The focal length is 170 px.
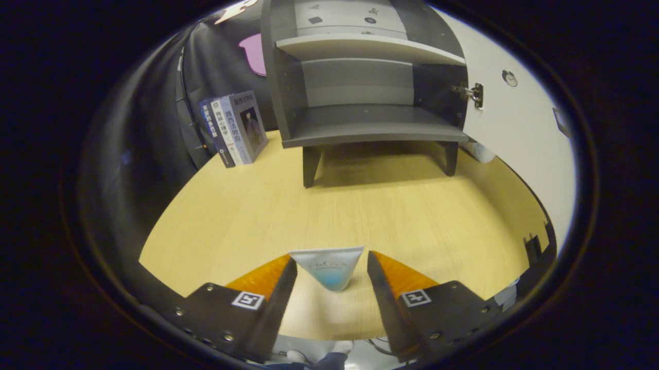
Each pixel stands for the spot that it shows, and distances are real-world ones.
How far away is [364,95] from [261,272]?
60.7 centimetres

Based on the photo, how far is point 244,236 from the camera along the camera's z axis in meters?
0.275

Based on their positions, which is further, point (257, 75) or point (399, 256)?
point (257, 75)

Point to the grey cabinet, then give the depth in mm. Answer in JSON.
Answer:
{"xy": [368, 129], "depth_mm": 298}

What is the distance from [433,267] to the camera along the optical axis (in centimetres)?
19.3

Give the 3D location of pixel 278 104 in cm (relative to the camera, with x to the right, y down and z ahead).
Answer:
(-9.4, -17.4, 24.6)

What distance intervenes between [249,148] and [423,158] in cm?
52.8

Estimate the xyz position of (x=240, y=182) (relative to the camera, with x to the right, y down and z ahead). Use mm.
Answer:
(-254, -30, 418)

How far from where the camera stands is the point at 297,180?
39.6 cm

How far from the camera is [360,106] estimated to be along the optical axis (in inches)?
18.24

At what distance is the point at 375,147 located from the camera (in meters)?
0.497

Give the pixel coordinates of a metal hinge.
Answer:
[472,93]

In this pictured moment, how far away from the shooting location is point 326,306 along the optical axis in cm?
17.2

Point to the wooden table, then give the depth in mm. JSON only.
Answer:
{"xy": [360, 216], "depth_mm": 294}

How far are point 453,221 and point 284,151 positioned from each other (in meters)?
0.533

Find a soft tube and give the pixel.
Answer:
[329, 270]

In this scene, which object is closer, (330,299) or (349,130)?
(330,299)

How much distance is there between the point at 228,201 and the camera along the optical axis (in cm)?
35.9

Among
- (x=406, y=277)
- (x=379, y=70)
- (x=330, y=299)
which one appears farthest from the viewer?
(x=379, y=70)

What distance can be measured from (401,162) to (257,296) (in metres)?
0.444

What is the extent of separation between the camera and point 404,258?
215 mm
